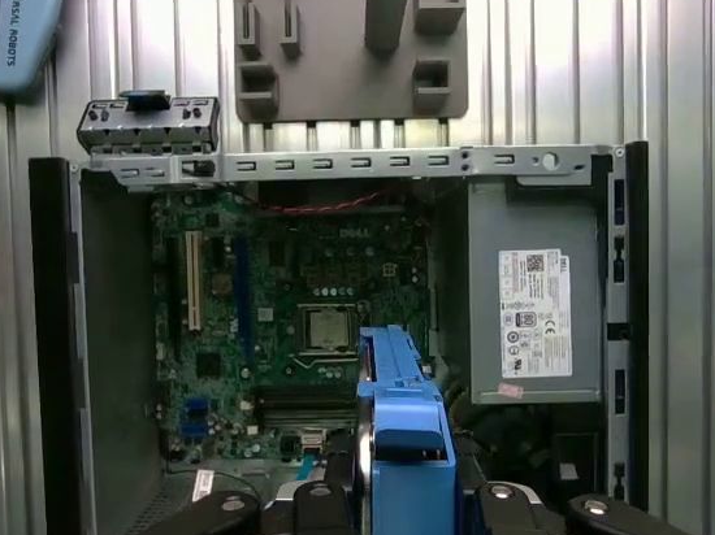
The point at [472, 365] is it farther from camera than the point at [394, 416]? (Y/N)
Y
Tell me how far into the scene the point at [460, 353] sits, measured from the camera.
The point at [460, 353] is at a depth of 346 millimetres.
If you measured straight from the point at [460, 353] to the point at [668, 29] with a ruler, what would you get?
The point at [668, 29] lies at a distance from the point at [460, 353] of about 361 millimetres.
Estimate depth: the point at [546, 98].
The camera is separated from the point at [546, 98] by 458 millimetres.
What's the distance to the point at [534, 131] from the camera position?
From the viewpoint of this photo, the point at [534, 131] is 459 millimetres away.
